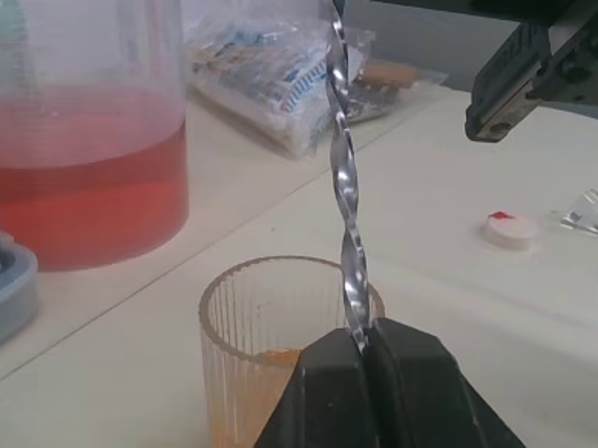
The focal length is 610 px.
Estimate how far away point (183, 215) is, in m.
0.450
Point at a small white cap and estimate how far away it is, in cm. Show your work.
Position in the image: (508, 230)
Opposite edges: (485, 225), (537, 239)
Apparent size = √((537 − 485)² + (239 − 225)²) = 54 px
Physical size ≈ 3.8 cm
Distance = focal length × physical size ÷ apparent size = 610 × 3.8 ÷ 54 = 42.9 cm
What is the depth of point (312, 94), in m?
0.545
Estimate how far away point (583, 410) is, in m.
0.307
